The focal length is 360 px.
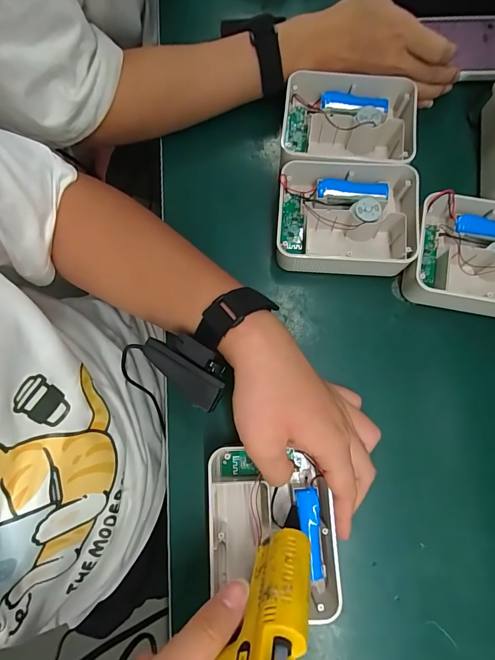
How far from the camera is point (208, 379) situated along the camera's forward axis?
0.268 m

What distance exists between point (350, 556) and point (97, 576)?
260 millimetres

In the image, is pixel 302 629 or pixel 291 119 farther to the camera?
pixel 291 119

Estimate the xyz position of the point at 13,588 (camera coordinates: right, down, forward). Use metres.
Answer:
(-0.188, 0.208, 0.291)

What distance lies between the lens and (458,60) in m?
0.390

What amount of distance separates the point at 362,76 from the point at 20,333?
15.36 inches

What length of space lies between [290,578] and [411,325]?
24.7 centimetres

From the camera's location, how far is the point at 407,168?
13.26 inches

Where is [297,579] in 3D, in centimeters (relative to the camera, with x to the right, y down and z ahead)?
(3.1, 15.8, 22.9)

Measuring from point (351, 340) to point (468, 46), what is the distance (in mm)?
351

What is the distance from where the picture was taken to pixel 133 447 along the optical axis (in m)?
0.372

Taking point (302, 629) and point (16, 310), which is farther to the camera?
point (16, 310)

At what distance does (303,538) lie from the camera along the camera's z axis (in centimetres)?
25.6

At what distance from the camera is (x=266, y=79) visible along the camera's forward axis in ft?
1.216

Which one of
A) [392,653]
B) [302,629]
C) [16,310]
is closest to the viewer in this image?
[302,629]

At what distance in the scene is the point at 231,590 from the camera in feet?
0.771

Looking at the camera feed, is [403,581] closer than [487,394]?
Yes

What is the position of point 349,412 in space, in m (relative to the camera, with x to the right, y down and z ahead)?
(0.085, 0.069, 0.302)

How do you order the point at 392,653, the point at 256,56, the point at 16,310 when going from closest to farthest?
the point at 16,310, the point at 392,653, the point at 256,56

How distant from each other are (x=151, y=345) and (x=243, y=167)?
9.37 inches

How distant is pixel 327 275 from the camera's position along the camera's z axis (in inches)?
14.34

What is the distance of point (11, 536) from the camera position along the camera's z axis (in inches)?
11.12

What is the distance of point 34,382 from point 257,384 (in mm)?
179
